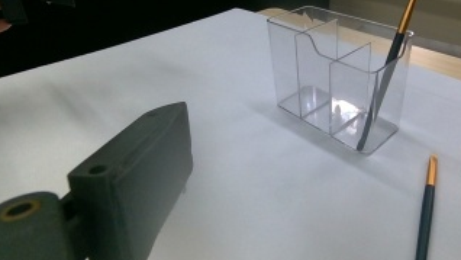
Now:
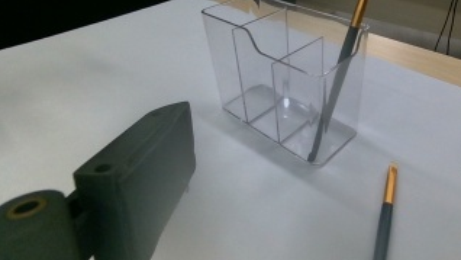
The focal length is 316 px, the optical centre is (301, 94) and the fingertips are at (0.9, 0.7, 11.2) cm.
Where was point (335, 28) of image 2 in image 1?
[383, 35]
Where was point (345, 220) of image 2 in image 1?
[392, 198]
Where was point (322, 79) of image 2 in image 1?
[375, 74]
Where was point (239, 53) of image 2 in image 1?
[300, 55]
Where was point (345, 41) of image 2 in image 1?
[393, 45]
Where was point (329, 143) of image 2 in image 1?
[375, 135]
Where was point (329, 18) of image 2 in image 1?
[379, 26]
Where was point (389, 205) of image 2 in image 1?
[431, 187]
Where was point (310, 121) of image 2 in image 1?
[361, 113]
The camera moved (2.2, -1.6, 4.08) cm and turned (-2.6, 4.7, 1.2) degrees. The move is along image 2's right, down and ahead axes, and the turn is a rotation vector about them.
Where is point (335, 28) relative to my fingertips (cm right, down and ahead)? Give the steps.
In image 1: (383, 35)
Lens distortion: small
Without the rotation = (383, 35) rotated by (2.6, -4.7, -1.2) degrees = (355, 20)
Parallax in x = 355 - 335 = 20 px
Pixels from centre = 355 - 301 = 54 px
Depth = (focal length * move right - pixels from centre * move ahead) / parallax = (316 * 2.2 - 54 * 4.08) / 20 = (695.2 - 220.32) / 20 = 474.88 / 20 = 23.7 cm
Right of the camera = (x - centre x) * depth / focal length = (335 - 301) * 23.7 / 316 = 2.5 cm
Down from the camera = (y - centre y) * depth / focal length = (28 - 94) * 23.7 / 316 = -5.0 cm
From the fingertips = (right, down, depth) - fingertips = (2.5, -5.0, 23.7) - (0.9, 0.7, 11.2) = (1.6, -5.7, 12.5) cm
Is that point where the fingertips would close? no
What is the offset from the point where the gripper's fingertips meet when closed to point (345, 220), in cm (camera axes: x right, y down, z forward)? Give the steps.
In image 1: (392, 198)
Lens distortion: small
Without the rotation = (392, 198) rotated by (2.6, -4.7, -1.2) degrees = (365, 179)
Parallax in y = 179 - 220 = -41 px
Pixels from centre = 179 - 94 = 85 px
Depth = (focal length * move down - pixels from centre * move ahead) / parallax = (316 * (-1.6) - 85 * 4.08) / (-41) = (-505.6 - 346.8) / (-41) = -852.4 / (-41) = 20.8 cm
Right of the camera = (x - centre x) * depth / focal length = (345 - 301) * 20.8 / 316 = 2.9 cm
Down from the camera = (y - centre y) * depth / focal length = (220 - 94) * 20.8 / 316 = 8.3 cm
From the fingertips = (right, down, depth) - fingertips = (2.9, 8.3, 20.8) - (0.9, 0.7, 11.2) = (2.0, 7.6, 9.6) cm
Is that point where the fingertips would close? no
